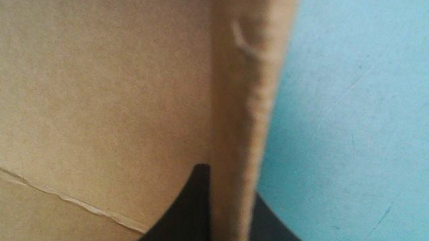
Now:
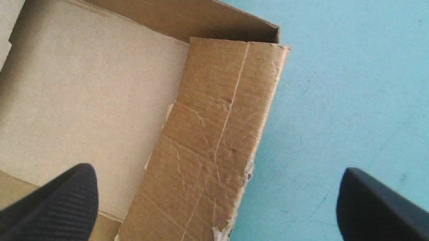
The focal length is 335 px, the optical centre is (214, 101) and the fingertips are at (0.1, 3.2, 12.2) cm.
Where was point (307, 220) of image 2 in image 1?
[365, 238]
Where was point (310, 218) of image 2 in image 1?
[369, 236]
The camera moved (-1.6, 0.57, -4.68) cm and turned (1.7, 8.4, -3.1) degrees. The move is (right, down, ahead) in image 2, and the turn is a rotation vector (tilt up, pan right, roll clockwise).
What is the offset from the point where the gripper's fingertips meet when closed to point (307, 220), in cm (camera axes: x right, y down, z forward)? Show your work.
In image 1: (365, 238)
Lens distortion: small
Without the rotation = (365, 238) rotated by (-1.7, -8.4, 3.1) degrees = (303, 249)
Disparity in y = 249 - 220 = 29 px
Pixels from centre = 249 - 101 = 148 px
Depth = (focal length * move down - pixels from centre * move ahead) / disparity = (335 * 0.57 - 148 * (-4.68)) / 29 = (190.95 - (-692.64)) / 29 = 883.59 / 29 = 30.5 cm
Right of the camera = (x - centre x) * depth / focal length = (307 - 214) * 30.5 / 335 = 8.5 cm
Down from the camera = (y - centre y) * depth / focal length = (220 - 101) * 30.5 / 335 = 10.8 cm
Offset = (right, down, depth) - fingertips = (8.5, 10.8, 30.5) - (0.1, 3.2, 12.2) = (8.4, 7.6, 18.3) cm
Would the fingertips close on that exact spot? no
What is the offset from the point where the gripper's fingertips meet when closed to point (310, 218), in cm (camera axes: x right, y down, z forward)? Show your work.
In image 1: (369, 236)
Lens distortion: small
Without the rotation = (369, 236) rotated by (-1.7, -8.4, 3.1) degrees = (307, 247)
Disparity in y = 247 - 218 = 29 px
Pixels from centre = 247 - 101 = 146 px
Depth = (focal length * move down - pixels from centre * move ahead) / disparity = (335 * 0.57 - 146 * (-4.68)) / 29 = (190.95 - (-683.28)) / 29 = 874.23 / 29 = 30.1 cm
Right of the camera = (x - centre x) * depth / focal length = (310 - 214) * 30.1 / 335 = 8.6 cm
Down from the camera = (y - centre y) * depth / focal length = (218 - 101) * 30.1 / 335 = 10.5 cm
Offset = (right, down, depth) - fingertips = (8.6, 10.5, 30.1) - (0.1, 3.2, 12.2) = (8.5, 7.3, 17.9) cm
Would the fingertips close on that exact spot? no
